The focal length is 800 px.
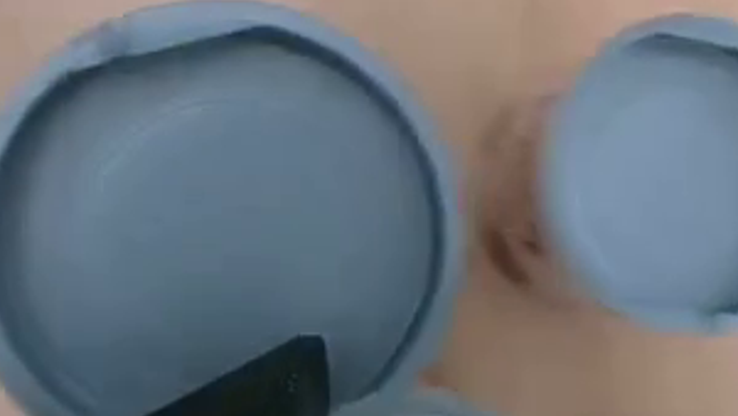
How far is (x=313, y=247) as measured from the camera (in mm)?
127

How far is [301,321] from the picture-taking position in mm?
127

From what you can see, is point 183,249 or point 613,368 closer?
point 183,249

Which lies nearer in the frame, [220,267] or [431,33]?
[220,267]

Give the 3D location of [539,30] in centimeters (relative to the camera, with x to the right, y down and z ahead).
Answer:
(4.6, -4.7, 20.9)

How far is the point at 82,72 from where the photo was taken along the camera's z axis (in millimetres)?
119

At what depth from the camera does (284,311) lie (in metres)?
0.127

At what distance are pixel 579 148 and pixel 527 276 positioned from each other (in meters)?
0.054

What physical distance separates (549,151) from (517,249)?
0.036 metres

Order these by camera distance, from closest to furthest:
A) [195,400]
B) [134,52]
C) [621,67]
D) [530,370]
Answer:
[195,400]
[134,52]
[621,67]
[530,370]

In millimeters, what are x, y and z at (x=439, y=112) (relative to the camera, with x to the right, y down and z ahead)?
(19, -24, 205)

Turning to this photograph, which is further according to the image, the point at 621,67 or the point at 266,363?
the point at 621,67

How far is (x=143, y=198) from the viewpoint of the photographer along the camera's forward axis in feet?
0.405

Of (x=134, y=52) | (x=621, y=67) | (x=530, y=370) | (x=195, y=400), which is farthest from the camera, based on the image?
(x=530, y=370)

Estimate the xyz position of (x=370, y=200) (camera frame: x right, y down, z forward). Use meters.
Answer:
(0.001, -0.001, 0.128)

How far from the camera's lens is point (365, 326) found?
0.128m

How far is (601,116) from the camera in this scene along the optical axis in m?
0.151

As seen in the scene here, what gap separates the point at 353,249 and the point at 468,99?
0.089 meters

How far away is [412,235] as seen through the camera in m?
0.129

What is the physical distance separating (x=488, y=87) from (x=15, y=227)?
12.2 cm

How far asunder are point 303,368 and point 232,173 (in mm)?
38

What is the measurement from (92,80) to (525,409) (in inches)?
5.33

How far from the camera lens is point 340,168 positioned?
12.8cm
